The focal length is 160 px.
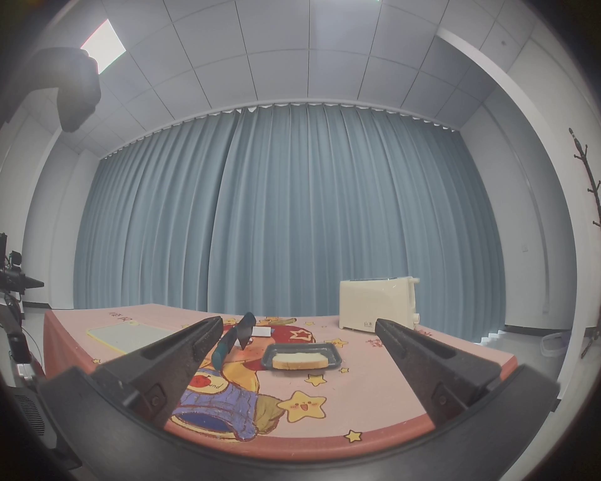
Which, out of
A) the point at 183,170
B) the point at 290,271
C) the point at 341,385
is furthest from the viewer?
the point at 183,170

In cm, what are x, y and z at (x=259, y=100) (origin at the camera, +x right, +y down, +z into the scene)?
(-48.9, -168.4, 155.0)

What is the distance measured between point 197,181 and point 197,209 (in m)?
0.293

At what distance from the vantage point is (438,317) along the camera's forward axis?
42.51 inches

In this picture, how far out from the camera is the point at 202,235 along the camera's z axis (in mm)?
1230

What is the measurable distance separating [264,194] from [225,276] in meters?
0.721

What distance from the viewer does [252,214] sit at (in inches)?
51.62

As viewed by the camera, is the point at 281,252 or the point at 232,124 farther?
the point at 232,124

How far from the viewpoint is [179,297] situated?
1.143 metres

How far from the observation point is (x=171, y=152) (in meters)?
1.473

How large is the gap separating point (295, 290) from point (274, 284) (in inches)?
6.13

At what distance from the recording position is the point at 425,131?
1.442 meters

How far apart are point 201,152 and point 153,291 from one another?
148.2 cm

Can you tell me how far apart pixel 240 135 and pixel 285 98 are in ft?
2.449

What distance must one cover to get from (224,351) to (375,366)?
281 millimetres

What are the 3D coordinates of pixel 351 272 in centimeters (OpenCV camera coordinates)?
(37.9, 23.6, 117.5)

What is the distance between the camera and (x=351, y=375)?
22.3 cm

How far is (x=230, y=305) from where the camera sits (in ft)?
3.723

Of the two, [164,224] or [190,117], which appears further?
[190,117]

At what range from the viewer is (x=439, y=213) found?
48.14 inches

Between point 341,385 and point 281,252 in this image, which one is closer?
point 341,385

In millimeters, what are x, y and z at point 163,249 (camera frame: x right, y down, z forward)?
(-1285, 84, 1244)

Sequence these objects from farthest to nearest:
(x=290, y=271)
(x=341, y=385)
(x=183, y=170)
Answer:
(x=183, y=170) > (x=290, y=271) > (x=341, y=385)
